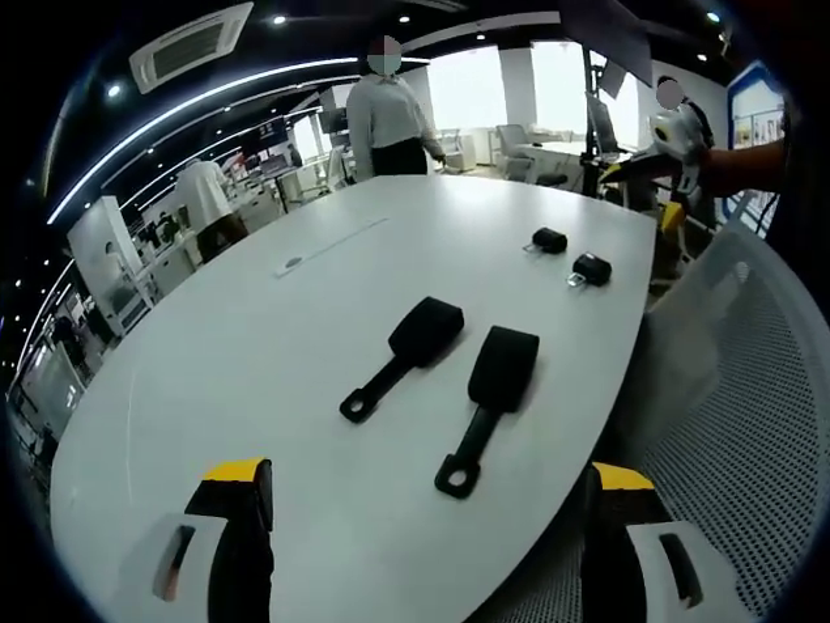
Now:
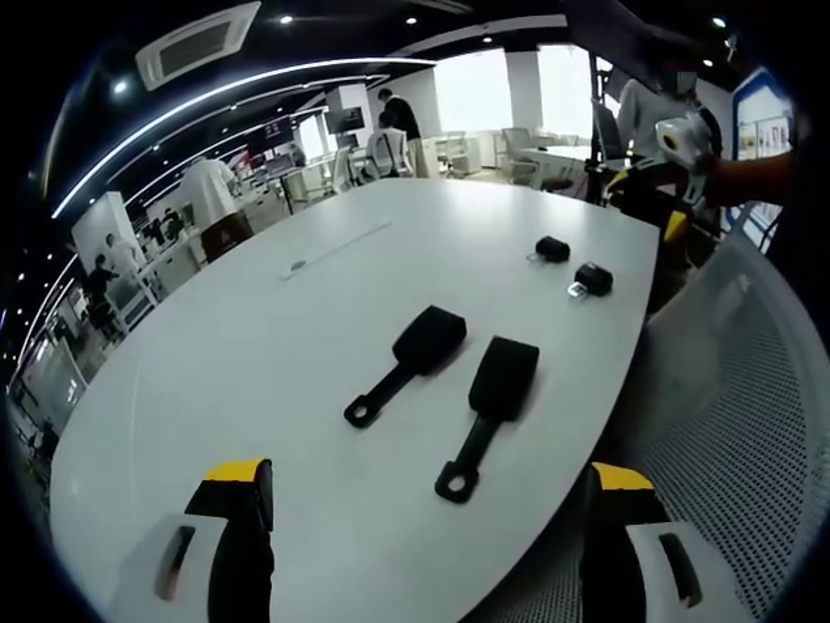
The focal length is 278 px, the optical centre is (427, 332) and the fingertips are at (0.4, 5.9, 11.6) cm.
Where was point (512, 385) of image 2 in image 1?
[512, 375]
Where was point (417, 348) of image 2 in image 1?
[414, 340]
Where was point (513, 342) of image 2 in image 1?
[512, 331]
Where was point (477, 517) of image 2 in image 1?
[479, 513]
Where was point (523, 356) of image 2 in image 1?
[523, 346]
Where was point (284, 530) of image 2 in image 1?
[283, 529]
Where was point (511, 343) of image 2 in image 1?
[510, 333]
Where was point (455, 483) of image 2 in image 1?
[456, 477]
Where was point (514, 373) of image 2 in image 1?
[514, 363]
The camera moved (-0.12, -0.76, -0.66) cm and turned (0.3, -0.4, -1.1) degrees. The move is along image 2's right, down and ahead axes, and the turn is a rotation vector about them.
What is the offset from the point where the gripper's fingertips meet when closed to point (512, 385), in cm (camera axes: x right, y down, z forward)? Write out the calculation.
Same point in image 1: (512, 375)
Lens distortion: small
Without the rotation = (512, 375) rotated by (-0.3, 0.4, 1.1) degrees = (513, 378)
Parallax in y = 378 - 385 = -7 px, too small to triangulate
Depth ≈ 23.0 cm
Right of the camera ≈ 7.3 cm
Down from the camera ≈ 4.5 cm
Offset = (right, down, depth) - fingertips = (7.3, 4.5, 23.0) - (0.4, 5.9, 11.6) = (6.9, -1.4, 11.4) cm
Between the fingers? no
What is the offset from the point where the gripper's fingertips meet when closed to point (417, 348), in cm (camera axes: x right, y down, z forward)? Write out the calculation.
Same point in image 1: (414, 340)
Lens distortion: small
Without the rotation = (414, 340) rotated by (-0.3, 0.4, 1.1) degrees = (416, 341)
Parallax in y = 341 - 348 = -7 px, too small to triangulate
Depth ≈ 28.3 cm
Right of the camera = (x - centre x) * depth / focal length = (417 - 427) * 28.3 / 278 = -1.0 cm
Down from the camera = (y - centre y) * depth / focal length = (348 - 332) * 28.3 / 278 = 1.6 cm
Offset = (right, down, depth) - fingertips = (-1.0, 1.6, 28.3) - (0.4, 5.9, 11.6) = (-1.4, -4.3, 16.7) cm
Between the fingers? no
